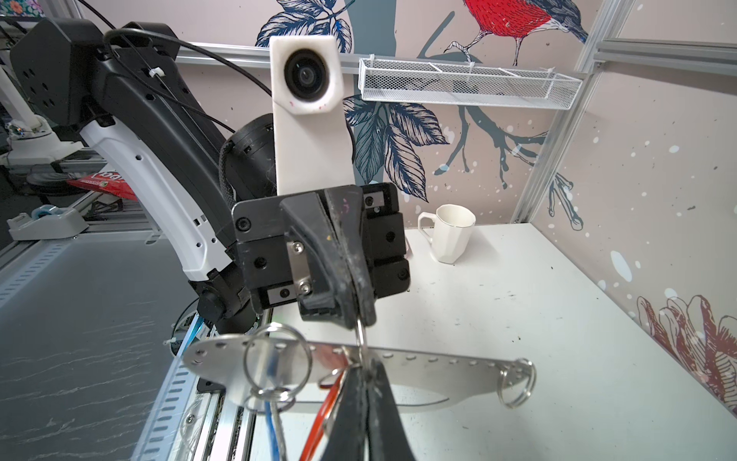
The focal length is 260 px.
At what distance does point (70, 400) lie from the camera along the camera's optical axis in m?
0.355

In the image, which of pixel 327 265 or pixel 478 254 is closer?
pixel 327 265

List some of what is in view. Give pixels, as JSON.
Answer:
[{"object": "spare ring", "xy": [532, 377]}, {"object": "keyring", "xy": [503, 380]}, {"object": "big split ring", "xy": [246, 361]}]

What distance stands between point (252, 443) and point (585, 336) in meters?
0.580

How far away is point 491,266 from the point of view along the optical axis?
2.007 ft

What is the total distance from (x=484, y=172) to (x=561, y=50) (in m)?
0.296

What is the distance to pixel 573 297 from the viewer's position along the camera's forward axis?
0.553 m

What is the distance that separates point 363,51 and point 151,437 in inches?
26.76

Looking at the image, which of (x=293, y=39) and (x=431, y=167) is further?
(x=431, y=167)

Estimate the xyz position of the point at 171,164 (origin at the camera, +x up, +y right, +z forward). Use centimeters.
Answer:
(5.6, -19.1, 25.2)

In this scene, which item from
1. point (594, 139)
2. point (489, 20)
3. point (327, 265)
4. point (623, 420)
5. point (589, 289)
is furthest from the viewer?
point (594, 139)

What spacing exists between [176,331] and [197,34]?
499mm

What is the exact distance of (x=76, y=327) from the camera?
0.434 m

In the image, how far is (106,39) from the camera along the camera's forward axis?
8.55 inches

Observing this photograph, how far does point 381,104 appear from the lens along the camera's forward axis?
59.7 cm

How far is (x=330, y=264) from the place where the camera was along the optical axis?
93 millimetres

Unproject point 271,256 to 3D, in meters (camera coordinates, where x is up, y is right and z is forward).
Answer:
(-0.017, -0.057, 0.154)

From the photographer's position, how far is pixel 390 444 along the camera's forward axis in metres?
0.060
